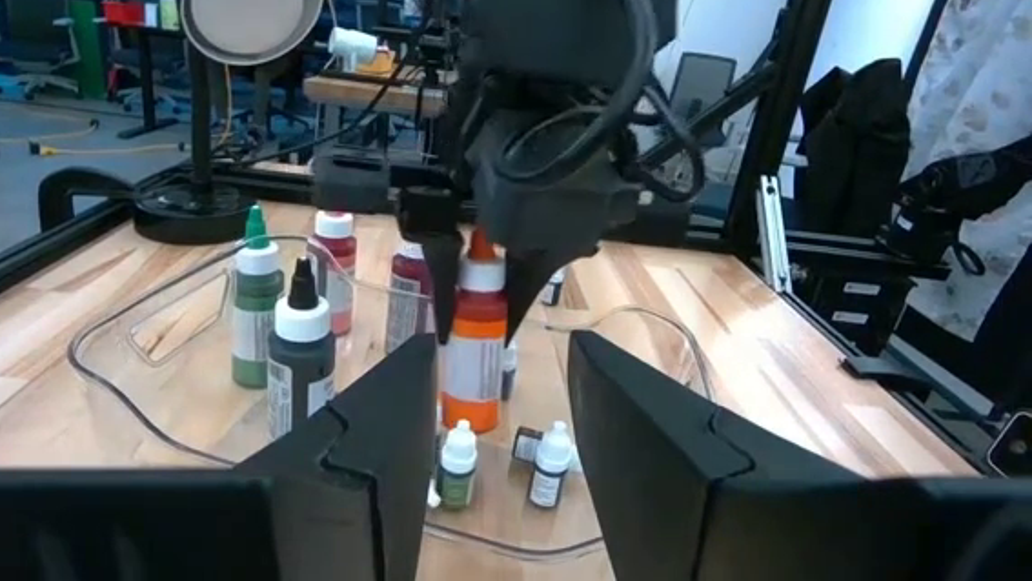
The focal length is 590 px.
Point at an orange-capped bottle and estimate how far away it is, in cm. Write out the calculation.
Pixel: (472, 363)
Opposite edges: (451, 328), (505, 334)
Size in pixels = √((505 − 451)² + (334 − 328)²) = 54 px
Actual size ≈ 2.9 cm
Depth = focal length × actual size ÷ size in pixels = 590 × 2.9 ÷ 54 = 31.7 cm
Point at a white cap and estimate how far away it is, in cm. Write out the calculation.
Pixel: (459, 450)
Opposite edges: (458, 423), (458, 472)
Size in pixels = 472 − 423 = 49 px
Actual size ≈ 2.6 cm
Depth = focal length × actual size ÷ size in pixels = 590 × 2.6 ÷ 49 = 31.3 cm
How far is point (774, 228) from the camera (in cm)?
73.8
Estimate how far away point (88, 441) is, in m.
0.330
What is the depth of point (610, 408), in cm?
8.4
